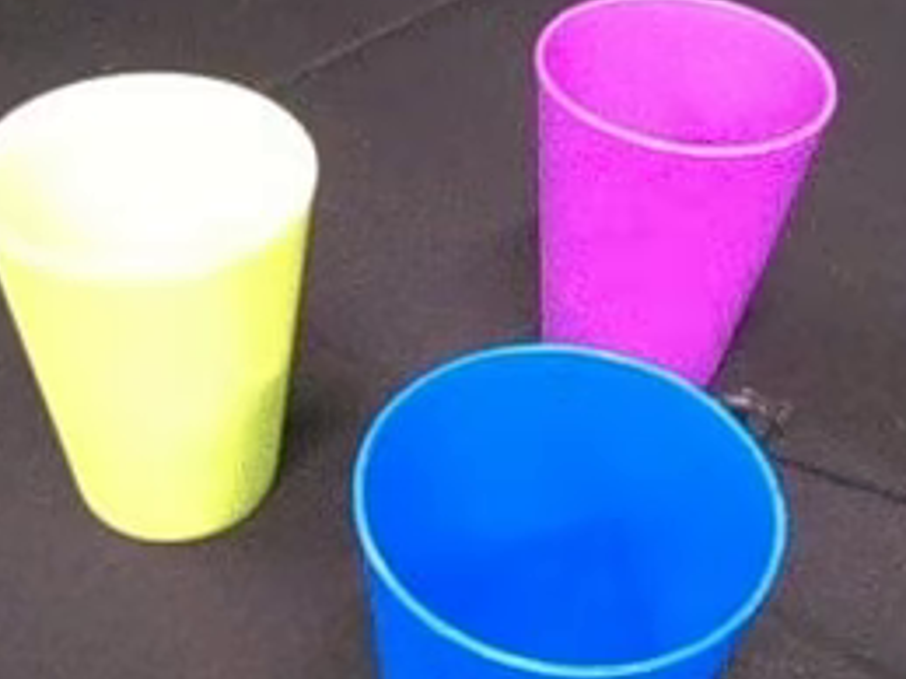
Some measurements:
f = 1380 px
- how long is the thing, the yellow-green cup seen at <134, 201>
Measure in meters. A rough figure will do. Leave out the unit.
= 0.09
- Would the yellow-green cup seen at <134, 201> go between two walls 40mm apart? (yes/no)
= no
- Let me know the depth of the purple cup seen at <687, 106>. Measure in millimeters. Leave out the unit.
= 330
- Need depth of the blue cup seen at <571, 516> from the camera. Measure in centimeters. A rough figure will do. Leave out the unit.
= 25
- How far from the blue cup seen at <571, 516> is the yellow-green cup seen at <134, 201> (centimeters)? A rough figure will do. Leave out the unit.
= 11
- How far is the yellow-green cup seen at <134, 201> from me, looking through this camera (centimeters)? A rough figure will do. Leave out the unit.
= 28
